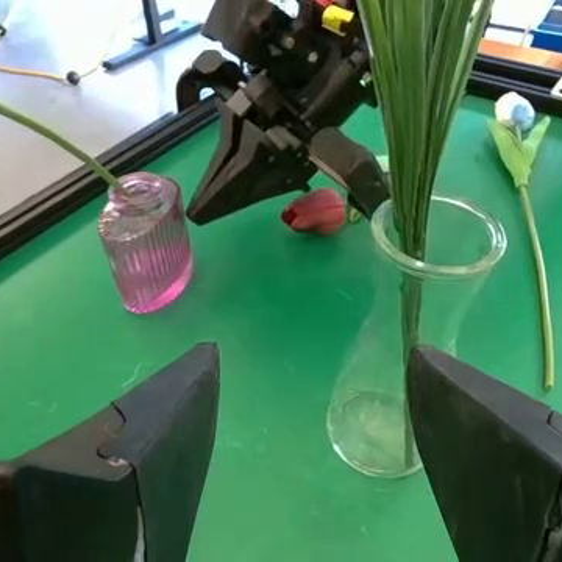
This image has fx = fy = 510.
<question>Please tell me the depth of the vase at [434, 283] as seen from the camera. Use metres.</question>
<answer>~0.170 m.</answer>
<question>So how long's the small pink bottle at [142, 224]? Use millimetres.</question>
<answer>~91 mm.</answer>
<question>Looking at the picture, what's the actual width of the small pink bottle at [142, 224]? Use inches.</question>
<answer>~2.1 in.</answer>
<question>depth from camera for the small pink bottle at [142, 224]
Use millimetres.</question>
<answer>~311 mm.</answer>
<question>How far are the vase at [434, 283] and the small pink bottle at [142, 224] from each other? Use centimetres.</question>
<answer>~19.6 cm.</answer>
